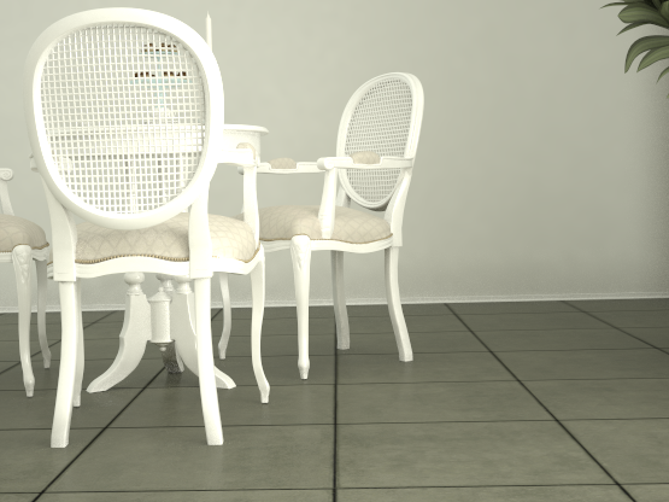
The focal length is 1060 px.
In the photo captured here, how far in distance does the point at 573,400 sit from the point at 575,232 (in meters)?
2.80

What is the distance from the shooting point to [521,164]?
18.9 ft

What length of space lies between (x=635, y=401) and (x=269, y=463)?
1.19 m

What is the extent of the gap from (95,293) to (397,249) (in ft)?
8.22

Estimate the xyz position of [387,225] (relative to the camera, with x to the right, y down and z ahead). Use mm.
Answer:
(188, -93, 3803)

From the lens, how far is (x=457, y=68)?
573 cm

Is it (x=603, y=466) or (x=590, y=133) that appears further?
(x=590, y=133)

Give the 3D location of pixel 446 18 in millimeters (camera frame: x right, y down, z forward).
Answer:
(601, -1246, 5718)

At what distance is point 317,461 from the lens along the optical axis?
2.45 metres

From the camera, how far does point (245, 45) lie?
226 inches

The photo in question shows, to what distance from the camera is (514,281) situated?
5.80 metres

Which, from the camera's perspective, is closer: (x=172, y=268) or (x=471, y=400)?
(x=172, y=268)

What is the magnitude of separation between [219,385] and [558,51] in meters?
3.18

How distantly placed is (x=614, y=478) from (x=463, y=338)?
214cm

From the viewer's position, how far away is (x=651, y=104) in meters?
5.74

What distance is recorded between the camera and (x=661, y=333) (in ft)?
14.5

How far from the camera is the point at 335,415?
9.67ft

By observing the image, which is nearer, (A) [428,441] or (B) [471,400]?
(A) [428,441]

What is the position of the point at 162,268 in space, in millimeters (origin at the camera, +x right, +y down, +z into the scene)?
(-428, 43, 2629)

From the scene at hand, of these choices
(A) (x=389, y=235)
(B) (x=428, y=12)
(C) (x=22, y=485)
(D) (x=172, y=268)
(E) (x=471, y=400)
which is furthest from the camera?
(B) (x=428, y=12)

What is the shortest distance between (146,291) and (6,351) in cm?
154

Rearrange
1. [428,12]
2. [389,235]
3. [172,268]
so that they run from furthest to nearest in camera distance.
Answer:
[428,12], [389,235], [172,268]

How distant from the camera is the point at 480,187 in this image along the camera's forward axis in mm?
5769
